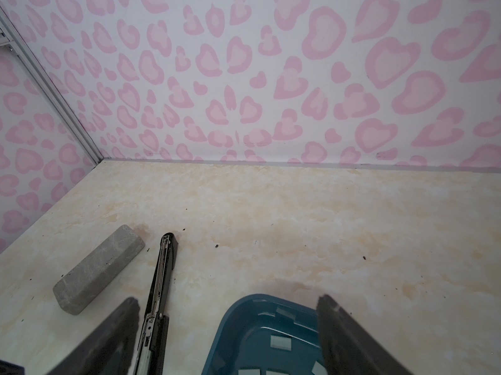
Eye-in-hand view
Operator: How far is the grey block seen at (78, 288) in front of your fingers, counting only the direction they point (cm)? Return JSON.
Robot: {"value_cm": 19.7}
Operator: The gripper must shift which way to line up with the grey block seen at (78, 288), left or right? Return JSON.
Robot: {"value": "left"}
